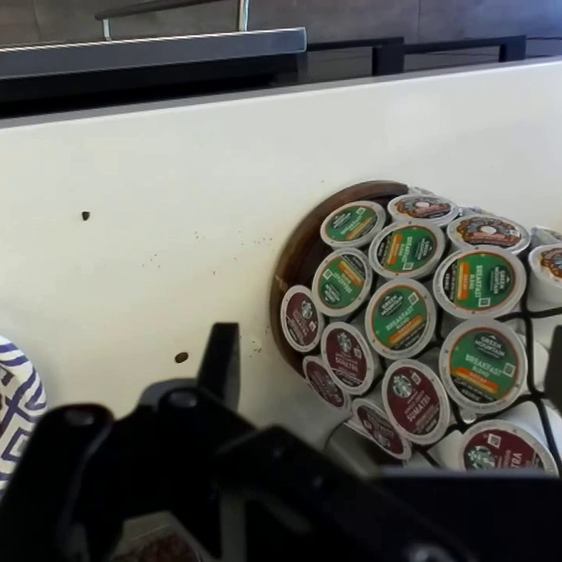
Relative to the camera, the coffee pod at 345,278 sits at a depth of 15.6 in.
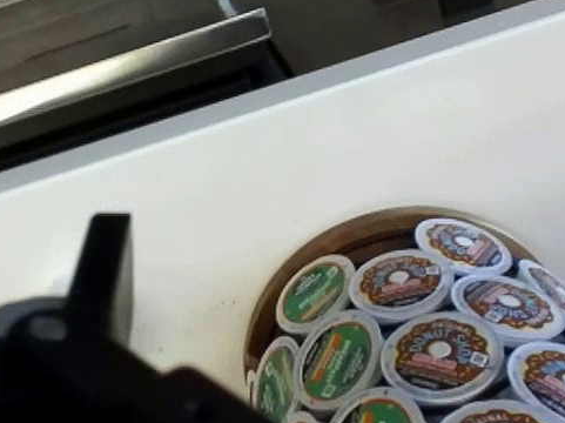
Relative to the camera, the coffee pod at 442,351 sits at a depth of 14.0 in.
